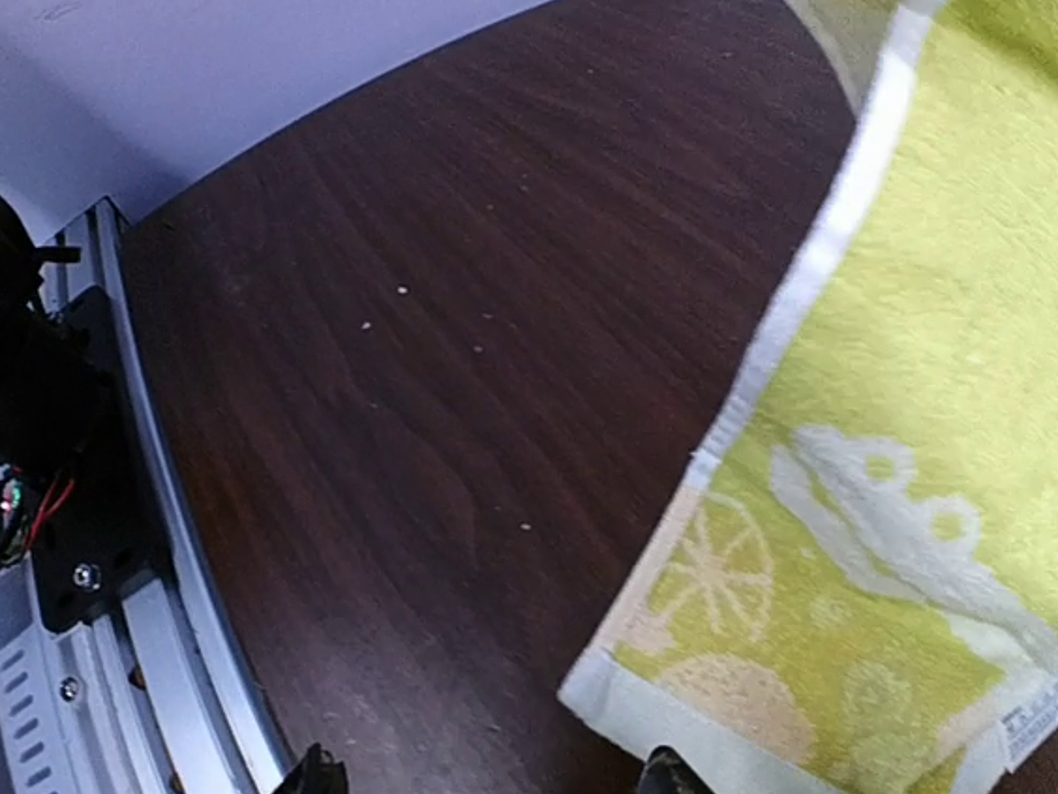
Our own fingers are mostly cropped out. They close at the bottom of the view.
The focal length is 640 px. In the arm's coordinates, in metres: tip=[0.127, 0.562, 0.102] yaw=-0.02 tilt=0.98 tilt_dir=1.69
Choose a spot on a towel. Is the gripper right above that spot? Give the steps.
Towel: at (835, 624)
Spot straight below the gripper: (554, 784)
Offset right in the image ~ 0.086 m
Offset up in the image ~ 0.036 m
Image right, in the arm's axes = (cos(yaw), sin(yaw)) = (cos(-0.02), sin(-0.02)) = (1.000, -0.020)
Image up, in the arm's axes = (-sin(yaw), cos(yaw)) = (0.020, 1.000)
Move = offset right * image right + offset up * image up = 0.086 * (1.000, -0.020) + 0.036 * (0.020, 1.000) = (0.087, 0.034) m
New position = tip + move = (0.127, 0.562) + (0.087, 0.034) = (0.214, 0.596) m
Distance to move = sqrt(0.087**2 + 0.034**2) = 0.093 m
Lined up (within 0.02 m)? 0.093 >= 0.02, so no
